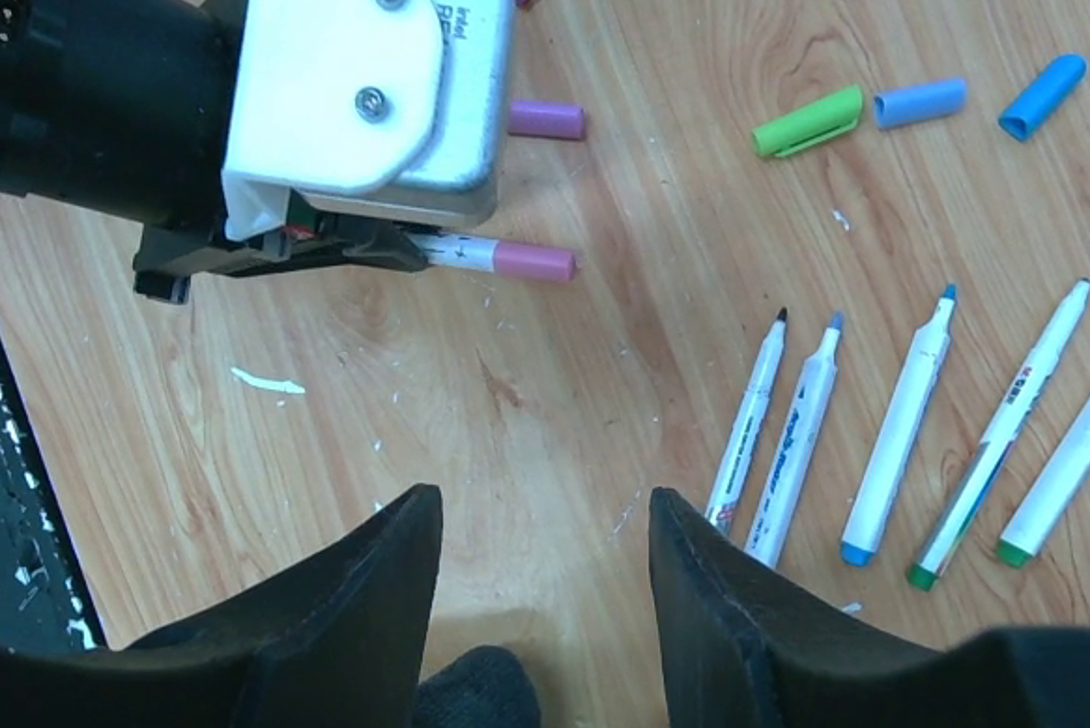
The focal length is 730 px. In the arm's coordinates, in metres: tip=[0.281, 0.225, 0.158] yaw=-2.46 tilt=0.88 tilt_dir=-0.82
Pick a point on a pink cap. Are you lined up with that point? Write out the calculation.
Pink cap: pixel (524, 261)
Where the gripper would land if it went straight down: (585, 462)
Error right in the picture: about -0.023 m
Error up in the picture: about 0.078 m
Picture right, in the arm's axes = (cos(yaw), sin(yaw)) = (cos(-2.46), sin(-2.46)) = (-0.777, -0.630)
Picture up, in the arm's axes = (-sin(yaw), cos(yaw)) = (0.630, -0.777)
Move = error right * picture right + error up * picture up = -0.023 * (-0.777, -0.630) + 0.078 * (0.630, -0.777) = (0.067, -0.046) m
New position = tip + move = (0.281, 0.225) + (0.067, -0.046) = (0.348, 0.179) m
Length of the move = sqrt(0.067^2 + (-0.046)^2) = 0.081 m
Lined up (within 0.02 m)? 0.081 >= 0.02, so no
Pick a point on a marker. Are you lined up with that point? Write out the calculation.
Marker: pixel (930, 341)
Where the gripper would land if it went straight down: (585, 462)
Error right in the picture: about 0.130 m
Error up in the picture: about 0.046 m
Picture right, in the arm's axes = (cos(yaw), sin(yaw)) = (cos(-2.46), sin(-2.46)) = (-0.777, -0.630)
Picture up, in the arm's axes = (-sin(yaw), cos(yaw)) = (0.630, -0.777)
Move = error right * picture right + error up * picture up = 0.130 * (-0.777, -0.630) + 0.046 * (0.630, -0.777) = (-0.072, -0.118) m
New position = tip + move = (0.281, 0.225) + (-0.072, -0.118) = (0.209, 0.107) m
Length of the move = sqrt((-0.072)^2 + (-0.118)^2) = 0.138 m
Lined up (within 0.02 m)? 0.138 >= 0.02, so no
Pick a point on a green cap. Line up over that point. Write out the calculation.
Green cap: pixel (834, 115)
Where the gripper would land if it went straight down: (585, 462)
Error right in the picture: about 0.095 m
Error up in the picture: about 0.131 m
Picture right, in the arm's axes = (cos(yaw), sin(yaw)) = (cos(-2.46), sin(-2.46)) = (-0.777, -0.630)
Picture up, in the arm's axes = (-sin(yaw), cos(yaw)) = (0.630, -0.777)
Move = error right * picture right + error up * picture up = 0.095 * (-0.777, -0.630) + 0.131 * (0.630, -0.777) = (0.009, -0.162) m
New position = tip + move = (0.281, 0.225) + (0.009, -0.162) = (0.290, 0.063) m
Length of the move = sqrt(0.009^2 + (-0.162)^2) = 0.162 m
Lined up to begin with (within 0.02 m)? 0.162 >= 0.02, so no
